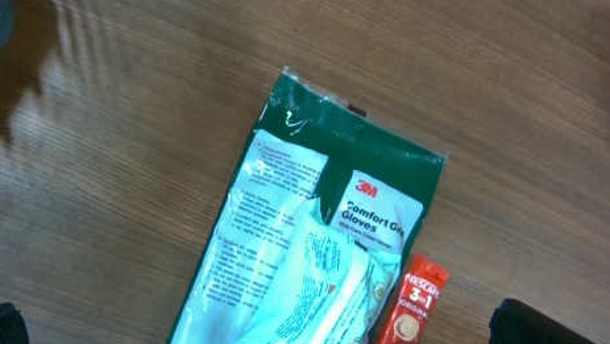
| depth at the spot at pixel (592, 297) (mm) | 361 |
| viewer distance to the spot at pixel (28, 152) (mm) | 258 |
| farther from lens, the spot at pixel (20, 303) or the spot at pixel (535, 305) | spot at pixel (535, 305) |
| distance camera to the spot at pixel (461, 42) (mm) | 360 |
